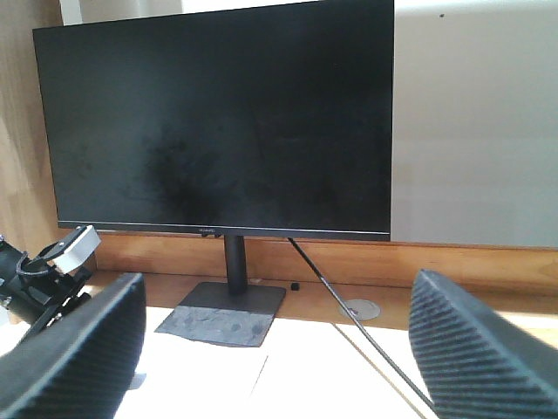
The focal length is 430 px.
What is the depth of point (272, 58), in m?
0.587
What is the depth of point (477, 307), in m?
0.096
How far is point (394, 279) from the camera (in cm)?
80.5
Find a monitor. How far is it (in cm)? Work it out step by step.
Location: (219, 122)
Edges: (51, 170), (391, 137)
Apparent span = sqrt((391 - 51)^2 + (170 - 137)^2) = 342 px
Physical span: about 54.3 cm
Depth = focal length * physical span / apparent span = 430 * 54.3 / 342 = 68.3 cm
